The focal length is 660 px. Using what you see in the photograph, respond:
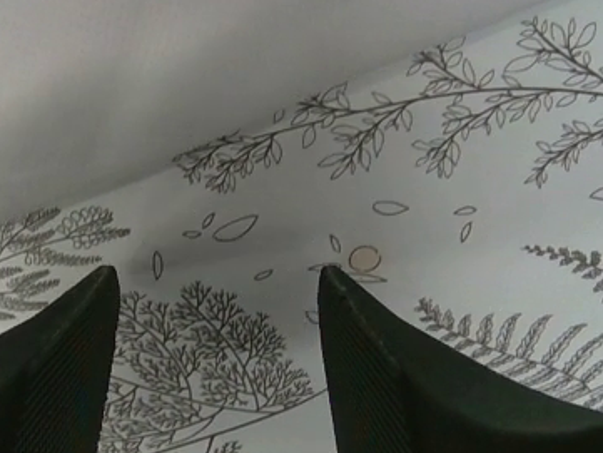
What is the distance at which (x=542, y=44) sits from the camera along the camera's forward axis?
0.144m

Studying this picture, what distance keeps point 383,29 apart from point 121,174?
6.4 cm

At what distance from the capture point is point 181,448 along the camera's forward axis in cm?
17.9

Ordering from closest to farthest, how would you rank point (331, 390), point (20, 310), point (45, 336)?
point (45, 336), point (331, 390), point (20, 310)

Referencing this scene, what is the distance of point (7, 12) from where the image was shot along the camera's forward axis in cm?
10.8

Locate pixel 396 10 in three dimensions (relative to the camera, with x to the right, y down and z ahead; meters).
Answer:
(0.018, -0.042, 0.128)

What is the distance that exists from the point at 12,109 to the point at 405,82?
0.081 metres

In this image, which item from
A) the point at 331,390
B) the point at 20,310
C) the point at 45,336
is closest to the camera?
the point at 45,336

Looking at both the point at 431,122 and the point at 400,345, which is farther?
the point at 431,122

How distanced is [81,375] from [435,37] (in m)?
0.095

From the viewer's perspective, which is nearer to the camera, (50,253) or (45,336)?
(45,336)

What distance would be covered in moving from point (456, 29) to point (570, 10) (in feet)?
0.083

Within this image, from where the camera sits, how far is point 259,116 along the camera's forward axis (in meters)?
0.140

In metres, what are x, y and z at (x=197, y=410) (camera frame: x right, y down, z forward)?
(-0.028, 0.049, 0.174)

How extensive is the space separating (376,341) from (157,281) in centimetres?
7.2

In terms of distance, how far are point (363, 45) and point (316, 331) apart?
0.072 meters

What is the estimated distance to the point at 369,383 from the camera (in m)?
0.099

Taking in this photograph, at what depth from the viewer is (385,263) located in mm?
162

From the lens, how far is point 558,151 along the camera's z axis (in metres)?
0.155

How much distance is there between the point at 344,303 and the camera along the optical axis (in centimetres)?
12.1

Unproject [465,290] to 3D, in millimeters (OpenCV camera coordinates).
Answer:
(40, 15, 168)

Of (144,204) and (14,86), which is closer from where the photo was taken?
(14,86)

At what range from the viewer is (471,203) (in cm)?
15.8
